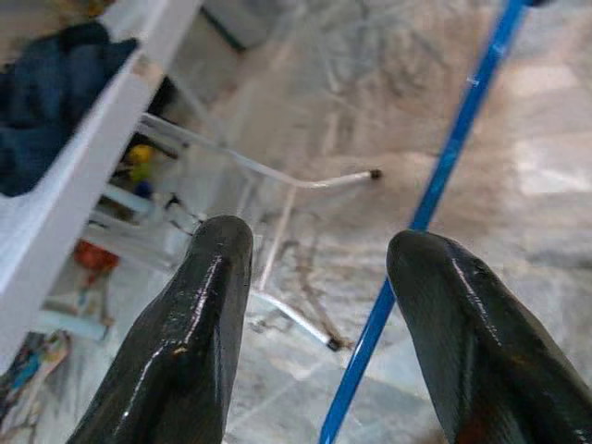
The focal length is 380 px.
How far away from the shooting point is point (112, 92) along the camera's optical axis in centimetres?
44.0

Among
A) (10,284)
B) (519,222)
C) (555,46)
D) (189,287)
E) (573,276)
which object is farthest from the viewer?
(555,46)

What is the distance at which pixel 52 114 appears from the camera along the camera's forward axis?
1.494ft

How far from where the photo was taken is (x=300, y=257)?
44.77 inches

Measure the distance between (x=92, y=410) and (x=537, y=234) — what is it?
35.58 inches

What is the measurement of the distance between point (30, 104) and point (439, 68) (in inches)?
40.87

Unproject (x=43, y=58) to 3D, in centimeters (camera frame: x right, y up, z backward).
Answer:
(-31.7, 20.3, -46.3)

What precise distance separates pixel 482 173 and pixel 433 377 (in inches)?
36.77

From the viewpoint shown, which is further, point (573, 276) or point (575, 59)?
point (575, 59)

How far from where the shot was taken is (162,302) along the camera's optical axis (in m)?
0.064

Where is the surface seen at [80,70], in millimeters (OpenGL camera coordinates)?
(-264, 184, -452)

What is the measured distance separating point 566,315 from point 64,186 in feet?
2.746

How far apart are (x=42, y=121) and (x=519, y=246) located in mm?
874

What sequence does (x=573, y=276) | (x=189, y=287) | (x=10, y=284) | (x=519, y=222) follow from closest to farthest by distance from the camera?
1. (x=189, y=287)
2. (x=10, y=284)
3. (x=573, y=276)
4. (x=519, y=222)

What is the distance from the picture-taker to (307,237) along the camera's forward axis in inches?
45.46

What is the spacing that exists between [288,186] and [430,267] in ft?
4.077

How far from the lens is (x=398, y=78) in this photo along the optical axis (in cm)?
120.0

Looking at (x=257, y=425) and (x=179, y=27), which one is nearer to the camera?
(x=179, y=27)

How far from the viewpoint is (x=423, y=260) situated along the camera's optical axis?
83 mm

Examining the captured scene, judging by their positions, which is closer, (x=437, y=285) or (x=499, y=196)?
(x=437, y=285)

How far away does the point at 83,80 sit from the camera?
45.7 centimetres

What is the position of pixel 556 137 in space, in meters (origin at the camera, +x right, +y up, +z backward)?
(0.586, 0.191, -0.837)

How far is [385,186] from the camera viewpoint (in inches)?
41.24
